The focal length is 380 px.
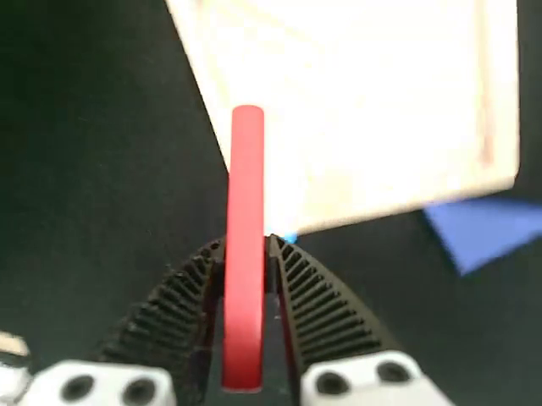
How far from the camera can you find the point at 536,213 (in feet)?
0.640

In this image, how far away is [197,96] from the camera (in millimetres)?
163

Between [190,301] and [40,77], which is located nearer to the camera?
[190,301]

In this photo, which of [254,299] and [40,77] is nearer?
[254,299]

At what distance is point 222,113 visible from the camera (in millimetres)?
164

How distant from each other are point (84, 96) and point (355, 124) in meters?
0.115

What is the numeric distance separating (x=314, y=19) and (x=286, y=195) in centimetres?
7.7

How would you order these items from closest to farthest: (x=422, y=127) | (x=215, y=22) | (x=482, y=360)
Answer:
(x=215, y=22) < (x=422, y=127) < (x=482, y=360)

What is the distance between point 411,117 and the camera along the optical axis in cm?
16.9

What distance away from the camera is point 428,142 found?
174mm

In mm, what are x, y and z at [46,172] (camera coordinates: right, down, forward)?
(-99, -11, 174)

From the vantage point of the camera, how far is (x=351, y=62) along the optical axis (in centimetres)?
15.8

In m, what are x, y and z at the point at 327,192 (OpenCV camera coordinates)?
(0.029, -0.002, 0.183)

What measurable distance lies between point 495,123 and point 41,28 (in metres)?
0.194

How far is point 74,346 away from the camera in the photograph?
0.222 m

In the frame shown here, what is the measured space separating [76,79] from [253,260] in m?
0.109

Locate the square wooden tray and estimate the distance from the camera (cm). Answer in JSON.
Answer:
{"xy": [364, 127], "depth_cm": 17.1}

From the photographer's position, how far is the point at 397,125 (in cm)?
17.1
